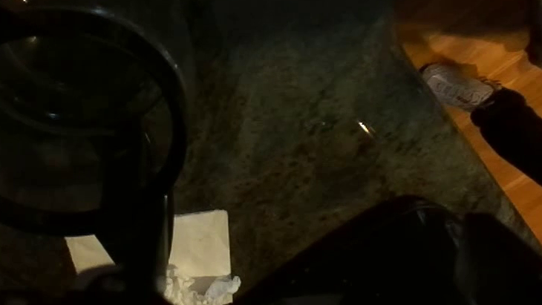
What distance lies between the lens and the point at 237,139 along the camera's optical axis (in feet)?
1.610

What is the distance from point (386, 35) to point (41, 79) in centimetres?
27.9

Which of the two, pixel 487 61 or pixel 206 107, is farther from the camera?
pixel 487 61

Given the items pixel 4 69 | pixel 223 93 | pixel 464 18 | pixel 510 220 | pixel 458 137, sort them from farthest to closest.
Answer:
pixel 464 18 → pixel 510 220 → pixel 458 137 → pixel 223 93 → pixel 4 69

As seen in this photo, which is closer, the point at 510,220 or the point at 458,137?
the point at 458,137

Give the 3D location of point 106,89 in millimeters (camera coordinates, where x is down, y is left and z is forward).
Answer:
(-50, 130, 421)

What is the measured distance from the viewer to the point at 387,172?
0.559 m

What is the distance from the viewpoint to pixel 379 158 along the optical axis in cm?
54.6

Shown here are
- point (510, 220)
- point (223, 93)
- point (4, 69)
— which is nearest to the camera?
point (4, 69)

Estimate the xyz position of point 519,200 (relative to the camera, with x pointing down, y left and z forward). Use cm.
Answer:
(17.4, -87.2, 204.5)

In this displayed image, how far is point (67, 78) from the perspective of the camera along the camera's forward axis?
1.343 ft

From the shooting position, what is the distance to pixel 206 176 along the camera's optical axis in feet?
1.659

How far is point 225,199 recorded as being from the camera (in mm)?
526

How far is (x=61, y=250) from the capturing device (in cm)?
51.4

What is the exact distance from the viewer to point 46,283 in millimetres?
533

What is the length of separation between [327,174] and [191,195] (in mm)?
134

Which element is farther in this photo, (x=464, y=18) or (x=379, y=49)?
(x=464, y=18)

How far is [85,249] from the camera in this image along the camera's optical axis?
20.47 inches

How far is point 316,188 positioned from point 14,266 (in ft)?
1.017

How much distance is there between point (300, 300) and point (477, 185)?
225mm

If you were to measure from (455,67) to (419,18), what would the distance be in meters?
0.182

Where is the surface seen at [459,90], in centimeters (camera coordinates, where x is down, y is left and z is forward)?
(-16.9, -51.6, 158.9)

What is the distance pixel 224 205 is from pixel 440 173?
0.224 m
